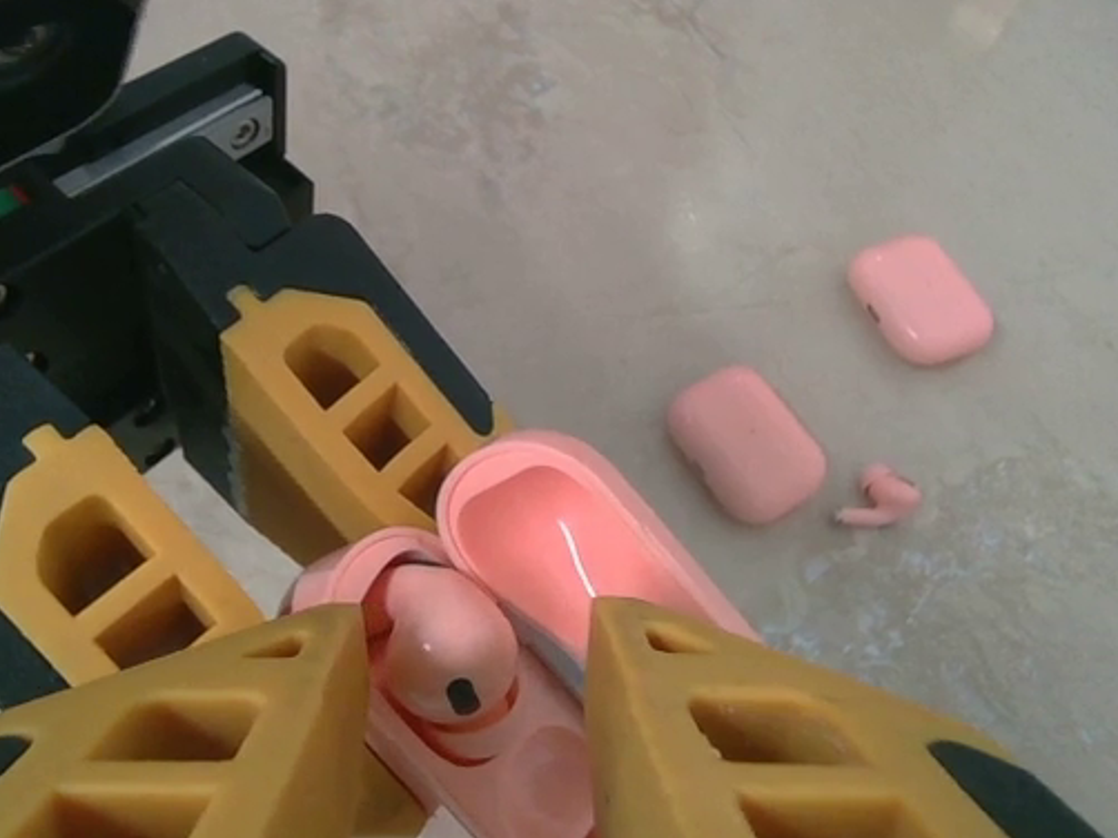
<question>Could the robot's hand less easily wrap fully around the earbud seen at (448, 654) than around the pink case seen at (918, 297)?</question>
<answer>no</answer>
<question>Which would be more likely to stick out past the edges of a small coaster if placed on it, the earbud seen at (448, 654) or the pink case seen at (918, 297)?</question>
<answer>the pink case</answer>
